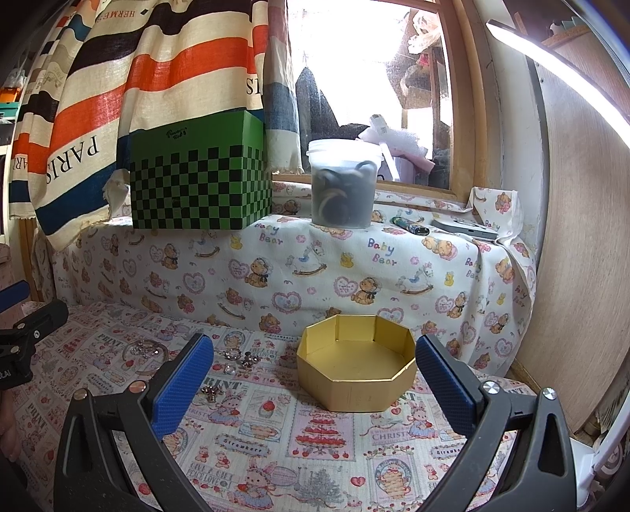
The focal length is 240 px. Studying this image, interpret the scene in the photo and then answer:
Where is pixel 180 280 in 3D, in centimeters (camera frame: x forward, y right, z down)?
(30.1, -18.9, 2.0)

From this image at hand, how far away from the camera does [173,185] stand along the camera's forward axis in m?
0.24

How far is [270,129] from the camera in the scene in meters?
0.27

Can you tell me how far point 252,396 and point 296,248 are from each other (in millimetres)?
167

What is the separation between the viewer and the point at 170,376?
6.8 centimetres

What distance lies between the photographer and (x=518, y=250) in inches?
9.68

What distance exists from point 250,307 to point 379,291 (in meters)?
0.17

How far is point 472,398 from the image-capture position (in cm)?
5.6

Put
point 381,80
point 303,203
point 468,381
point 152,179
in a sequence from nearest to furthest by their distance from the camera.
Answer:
point 468,381, point 152,179, point 303,203, point 381,80

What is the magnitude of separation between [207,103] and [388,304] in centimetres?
40.9

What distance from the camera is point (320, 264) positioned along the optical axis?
0.28 m

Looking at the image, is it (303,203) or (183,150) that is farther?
(303,203)

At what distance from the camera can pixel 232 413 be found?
175 millimetres

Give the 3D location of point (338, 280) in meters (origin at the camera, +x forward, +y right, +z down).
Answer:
(0.285, 0.028, 0.018)

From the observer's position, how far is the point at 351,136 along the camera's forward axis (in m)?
0.49

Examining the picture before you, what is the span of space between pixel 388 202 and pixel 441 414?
0.31m

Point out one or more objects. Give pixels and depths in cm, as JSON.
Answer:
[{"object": "green checkered box", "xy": [201, 177], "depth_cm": 23.3}, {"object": "cloudy plastic tub", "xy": [342, 183], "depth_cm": 26.4}, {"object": "gold box", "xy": [356, 368], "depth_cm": 24.8}]

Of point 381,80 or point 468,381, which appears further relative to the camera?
point 381,80
